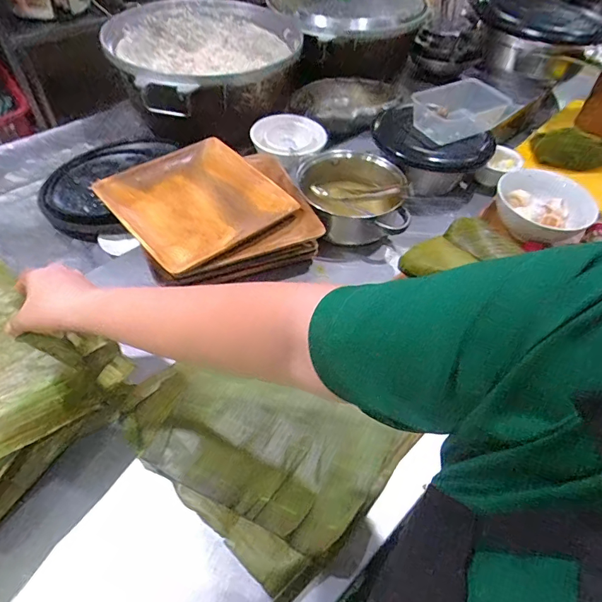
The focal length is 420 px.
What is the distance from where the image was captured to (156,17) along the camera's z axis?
131.0 centimetres

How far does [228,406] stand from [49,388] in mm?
204

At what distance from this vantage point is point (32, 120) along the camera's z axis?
2.318 m

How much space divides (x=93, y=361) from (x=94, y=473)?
13.8cm

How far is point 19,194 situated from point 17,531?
2.718 ft

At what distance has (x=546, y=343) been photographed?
0.188m

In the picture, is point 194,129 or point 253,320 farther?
point 194,129

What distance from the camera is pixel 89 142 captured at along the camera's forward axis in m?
1.200

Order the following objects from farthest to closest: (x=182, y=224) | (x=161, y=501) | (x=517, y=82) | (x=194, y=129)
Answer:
(x=517, y=82), (x=194, y=129), (x=182, y=224), (x=161, y=501)

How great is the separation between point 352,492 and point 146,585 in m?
0.242

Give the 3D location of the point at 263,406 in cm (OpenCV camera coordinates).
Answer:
(-4.9, 13.7, 54.9)

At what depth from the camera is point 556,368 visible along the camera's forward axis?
0.618 feet

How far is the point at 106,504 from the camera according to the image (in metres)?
0.504

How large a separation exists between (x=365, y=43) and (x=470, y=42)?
298 mm

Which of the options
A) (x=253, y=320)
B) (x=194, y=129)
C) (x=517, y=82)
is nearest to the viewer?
(x=253, y=320)

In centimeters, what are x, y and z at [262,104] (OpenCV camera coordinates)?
(-9.4, -47.4, 102.2)

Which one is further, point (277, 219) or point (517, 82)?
point (517, 82)

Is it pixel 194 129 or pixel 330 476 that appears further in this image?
pixel 194 129

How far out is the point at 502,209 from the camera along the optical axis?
2.367ft

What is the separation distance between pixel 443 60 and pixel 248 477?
137.6cm

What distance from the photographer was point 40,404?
0.448m

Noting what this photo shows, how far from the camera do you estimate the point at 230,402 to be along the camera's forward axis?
0.551 meters

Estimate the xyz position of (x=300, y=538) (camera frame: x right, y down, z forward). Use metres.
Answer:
(0.000, 0.255, 0.455)
